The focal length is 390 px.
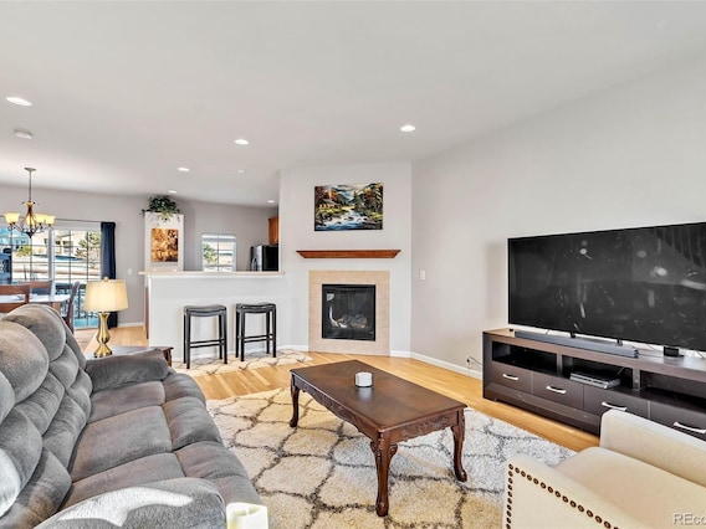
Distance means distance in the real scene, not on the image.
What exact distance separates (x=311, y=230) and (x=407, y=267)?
1.40 m

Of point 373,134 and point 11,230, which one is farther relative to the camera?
point 11,230

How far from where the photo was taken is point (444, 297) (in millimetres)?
4532

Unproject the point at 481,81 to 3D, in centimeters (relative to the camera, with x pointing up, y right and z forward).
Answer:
(136, 95, 291)

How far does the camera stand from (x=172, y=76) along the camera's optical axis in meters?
2.82

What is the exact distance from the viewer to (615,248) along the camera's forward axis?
8.96 feet

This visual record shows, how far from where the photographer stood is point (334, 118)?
3654 millimetres

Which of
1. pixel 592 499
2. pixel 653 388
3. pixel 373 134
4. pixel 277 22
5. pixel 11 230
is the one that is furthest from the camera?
pixel 11 230

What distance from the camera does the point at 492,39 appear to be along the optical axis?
2374mm

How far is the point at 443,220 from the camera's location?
15.0 feet

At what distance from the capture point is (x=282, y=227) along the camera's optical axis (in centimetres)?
552

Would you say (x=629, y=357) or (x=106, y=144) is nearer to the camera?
(x=629, y=357)

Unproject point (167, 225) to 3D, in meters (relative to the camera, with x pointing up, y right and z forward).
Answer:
(0.75, -3.57, 7.59)

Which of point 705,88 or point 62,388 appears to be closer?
point 62,388

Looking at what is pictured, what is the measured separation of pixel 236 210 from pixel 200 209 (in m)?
0.77

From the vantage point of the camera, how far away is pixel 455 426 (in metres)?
2.06

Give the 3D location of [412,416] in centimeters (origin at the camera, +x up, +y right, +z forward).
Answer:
(-76, 29, 195)

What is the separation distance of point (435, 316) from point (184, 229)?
5735 mm

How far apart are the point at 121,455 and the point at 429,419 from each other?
1.36 meters

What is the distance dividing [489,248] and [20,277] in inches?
300

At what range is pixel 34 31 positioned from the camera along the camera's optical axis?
2.28 meters

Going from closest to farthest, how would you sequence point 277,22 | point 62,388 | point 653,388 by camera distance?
point 62,388 < point 277,22 < point 653,388

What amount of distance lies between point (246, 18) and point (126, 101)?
1649 mm
